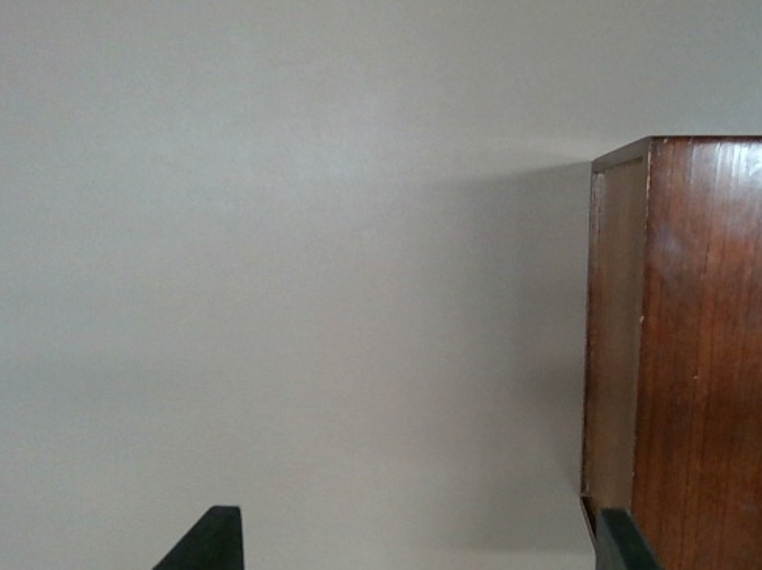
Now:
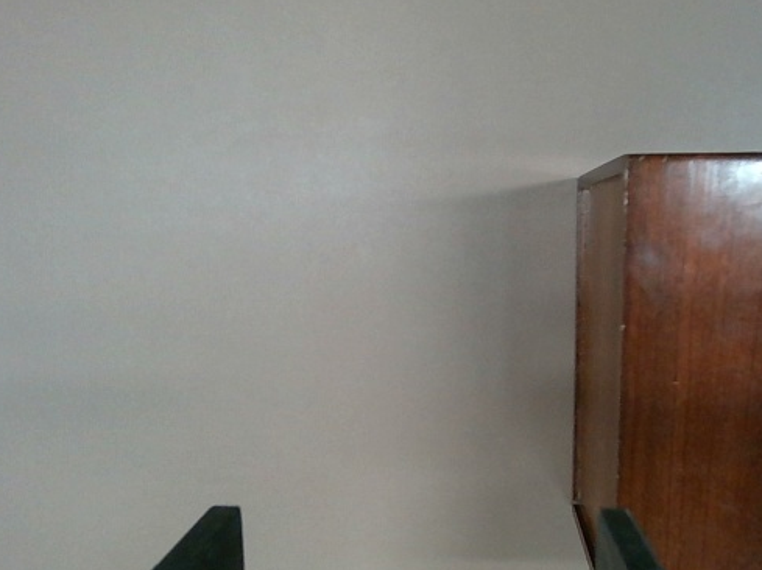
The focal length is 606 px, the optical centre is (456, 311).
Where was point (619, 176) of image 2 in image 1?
[639, 160]
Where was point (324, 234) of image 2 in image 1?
[329, 217]
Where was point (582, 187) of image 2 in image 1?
[596, 171]
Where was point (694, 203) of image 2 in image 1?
[720, 188]
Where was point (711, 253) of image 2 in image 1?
[736, 241]
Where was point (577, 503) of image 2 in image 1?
[585, 496]
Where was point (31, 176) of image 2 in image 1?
[26, 154]
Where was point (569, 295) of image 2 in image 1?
[581, 282]
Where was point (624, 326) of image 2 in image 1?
[643, 317]
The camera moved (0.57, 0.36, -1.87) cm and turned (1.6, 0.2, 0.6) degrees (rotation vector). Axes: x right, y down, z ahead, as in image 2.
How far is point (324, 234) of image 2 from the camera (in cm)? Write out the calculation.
Match in image 1: (329, 217)
Lens distortion: small
With the camera's turn undone = (329, 217) rotated by (-1.6, -0.2, -0.6) degrees = (326, 236)
Shift in x = 326 - 324 = 2 px, too small to triangulate
Depth by eye: about 61.6 cm
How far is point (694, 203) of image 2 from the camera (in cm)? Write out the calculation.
Match in image 1: (720, 188)
Lens distortion: small
With the camera's turn undone = (720, 188) rotated by (-1.6, -0.2, -0.6) degrees = (715, 203)
Shift in x = 715 - 694 = 21 px
Pixels from centre = 715 - 456 = 259 px
Depth = (focal length * move right - pixels from centre * move ahead) / shift = (606 * 0.57 - 259 * (-1.87)) / 21 = (345.42 - (-484.33)) / 21 = 829.75 / 21 = 39.5 cm
